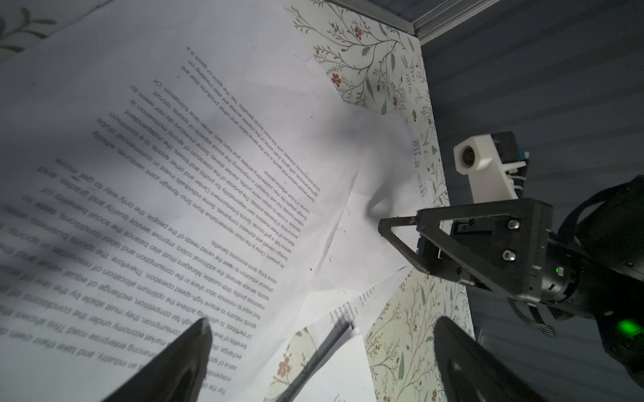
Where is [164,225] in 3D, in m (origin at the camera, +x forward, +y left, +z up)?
(0.136, 0.095, -0.014)

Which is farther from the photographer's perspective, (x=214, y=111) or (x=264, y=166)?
(x=264, y=166)

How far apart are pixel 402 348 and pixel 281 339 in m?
0.216

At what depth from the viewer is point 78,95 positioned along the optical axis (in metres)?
0.114

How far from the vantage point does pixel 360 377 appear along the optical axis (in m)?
0.239

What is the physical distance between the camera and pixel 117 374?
0.384 feet

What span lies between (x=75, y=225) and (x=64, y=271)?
0.020 metres

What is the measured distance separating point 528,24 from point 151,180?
0.610 meters

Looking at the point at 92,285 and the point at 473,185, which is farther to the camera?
the point at 473,185

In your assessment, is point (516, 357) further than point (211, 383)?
Yes

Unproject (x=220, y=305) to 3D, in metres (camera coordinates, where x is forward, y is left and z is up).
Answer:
(0.154, 0.070, -0.066)

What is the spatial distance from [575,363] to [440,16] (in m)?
0.764

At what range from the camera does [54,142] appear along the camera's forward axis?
107mm

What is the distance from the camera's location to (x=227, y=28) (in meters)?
0.172

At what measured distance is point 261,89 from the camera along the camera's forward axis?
18.9 cm

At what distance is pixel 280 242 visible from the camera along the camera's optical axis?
19.0 centimetres

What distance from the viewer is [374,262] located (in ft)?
0.929

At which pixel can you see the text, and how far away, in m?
(174,174), 0.141 m
